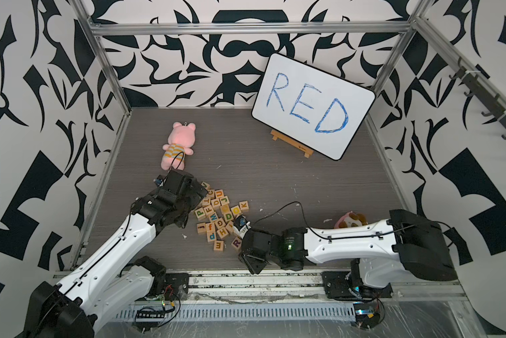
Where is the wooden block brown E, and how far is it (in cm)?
(218, 245), 81.0 cm
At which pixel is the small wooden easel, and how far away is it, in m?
(308, 151), 1.019 m
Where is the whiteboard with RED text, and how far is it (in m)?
(324, 112), 0.951 m
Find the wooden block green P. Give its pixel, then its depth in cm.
(200, 213), 87.4 cm
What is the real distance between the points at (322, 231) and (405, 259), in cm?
15.5
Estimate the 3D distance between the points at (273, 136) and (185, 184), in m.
0.556
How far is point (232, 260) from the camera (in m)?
0.809
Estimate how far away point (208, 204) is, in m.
0.893
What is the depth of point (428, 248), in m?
0.455
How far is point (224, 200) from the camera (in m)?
0.904
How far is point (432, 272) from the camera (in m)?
0.423
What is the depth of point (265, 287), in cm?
76.5
